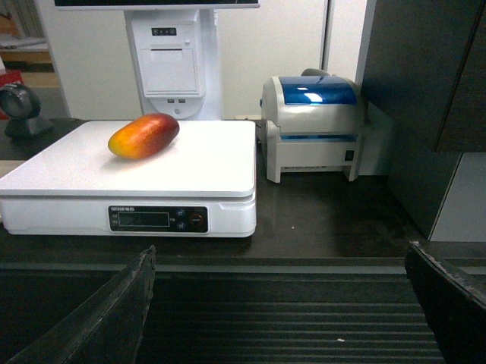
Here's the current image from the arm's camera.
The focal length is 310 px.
Prompt: Would taping a card over the right half of the image leave the mango at pixel (142,138) mostly uncovered?
Response: yes

Prompt: To nest the mango at pixel (142,138) onto the white-and-blue printer at pixel (313,114), which horizontal direction must the mango at pixel (142,138) move as the camera sees it: right or left?
Response: right

